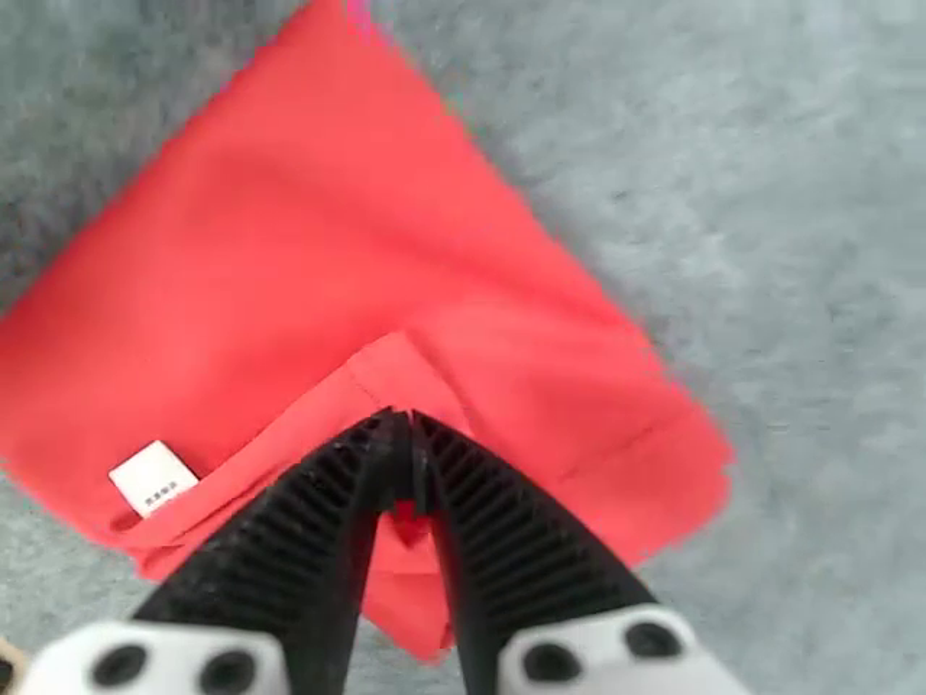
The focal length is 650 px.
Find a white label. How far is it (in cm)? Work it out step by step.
Pixel: (149, 478)
Edge pixels: (124, 497), (179, 459)
Apparent size = sqrt((179 - 124)**2 + (497 - 459)**2) = 67 px
Physical size ~ 2.1 cm
Depth = focal length * physical size / apparent size = 650 * 2.1 / 67 = 20.4 cm
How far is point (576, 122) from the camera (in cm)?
18.0
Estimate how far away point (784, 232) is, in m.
0.194
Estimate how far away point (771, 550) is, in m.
0.231
